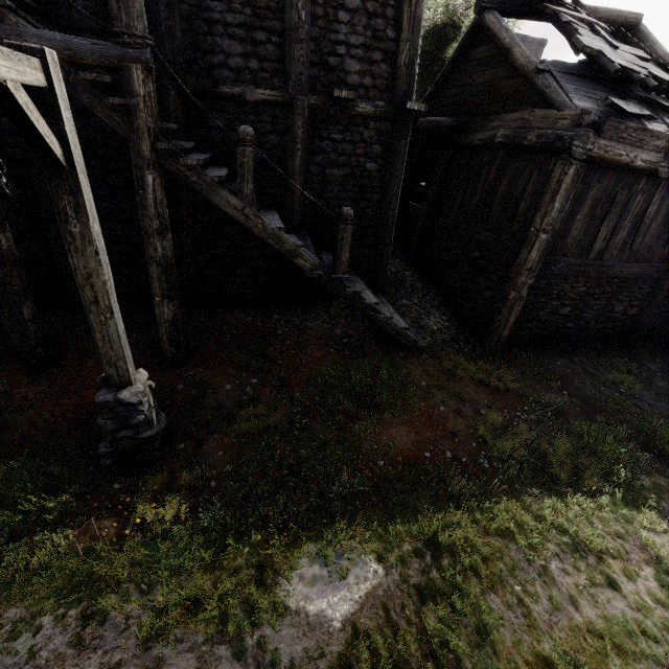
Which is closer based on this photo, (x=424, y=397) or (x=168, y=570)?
(x=168, y=570)

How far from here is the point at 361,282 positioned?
8.48 meters

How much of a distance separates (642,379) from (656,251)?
11.3 ft

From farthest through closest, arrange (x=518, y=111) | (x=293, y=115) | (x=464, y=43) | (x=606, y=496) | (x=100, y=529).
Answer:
(x=464, y=43) → (x=518, y=111) → (x=293, y=115) → (x=606, y=496) → (x=100, y=529)

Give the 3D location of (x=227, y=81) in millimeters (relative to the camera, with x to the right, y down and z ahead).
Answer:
(-2155, -5097, 6727)

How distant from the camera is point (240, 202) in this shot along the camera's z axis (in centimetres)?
587

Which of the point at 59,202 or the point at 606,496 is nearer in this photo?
the point at 59,202

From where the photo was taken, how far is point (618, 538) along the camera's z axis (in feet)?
15.5

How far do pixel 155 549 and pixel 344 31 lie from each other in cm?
945

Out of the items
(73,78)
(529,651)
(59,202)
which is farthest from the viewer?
(73,78)

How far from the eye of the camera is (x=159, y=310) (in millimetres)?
6367

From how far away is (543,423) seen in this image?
6.79 meters

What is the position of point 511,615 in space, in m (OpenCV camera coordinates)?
(2.01, 3.19, 3.80)

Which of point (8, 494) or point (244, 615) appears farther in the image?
point (8, 494)

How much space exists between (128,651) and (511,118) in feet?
39.3

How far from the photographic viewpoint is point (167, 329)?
21.5 feet

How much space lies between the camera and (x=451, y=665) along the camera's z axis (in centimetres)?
336

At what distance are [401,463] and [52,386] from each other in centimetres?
631

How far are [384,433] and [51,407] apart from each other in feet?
18.7

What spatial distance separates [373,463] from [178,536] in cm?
293

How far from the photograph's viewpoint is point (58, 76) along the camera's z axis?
2.97 m

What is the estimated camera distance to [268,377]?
7.04 meters

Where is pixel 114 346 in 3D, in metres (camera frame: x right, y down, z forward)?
(-2.76, 0.15, 4.20)
